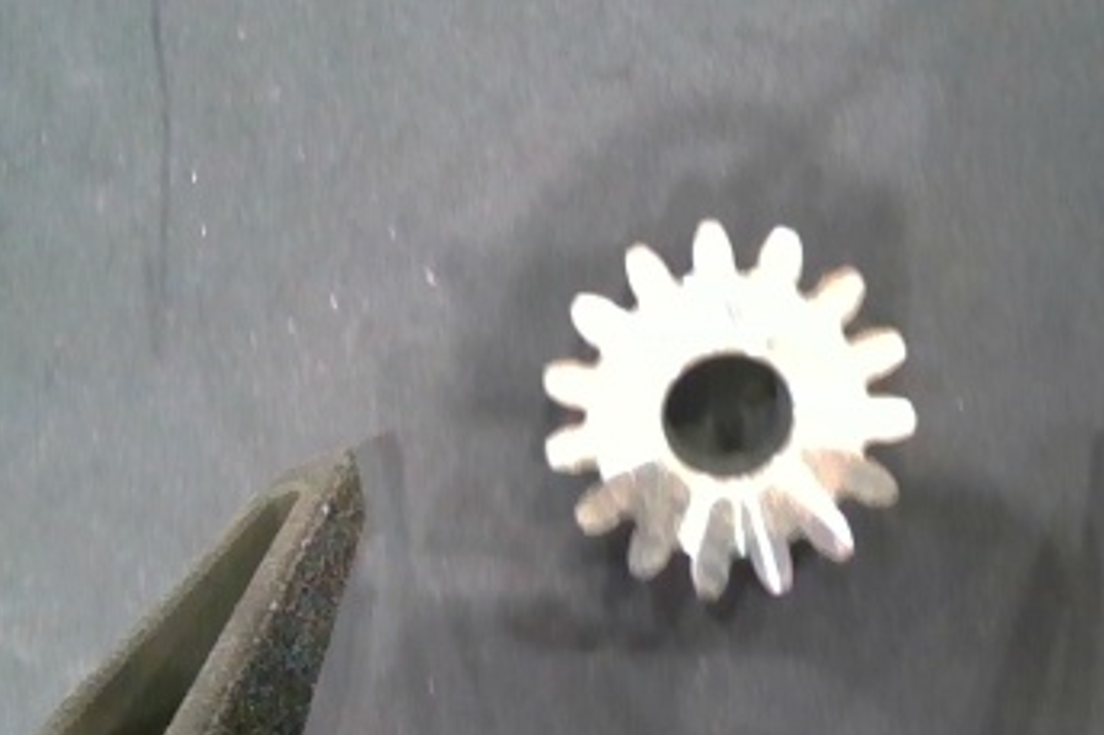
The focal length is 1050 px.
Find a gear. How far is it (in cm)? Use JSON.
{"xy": [733, 418], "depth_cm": 14.1}
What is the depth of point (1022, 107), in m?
0.132
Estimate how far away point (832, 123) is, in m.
0.133
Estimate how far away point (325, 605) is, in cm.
11.7
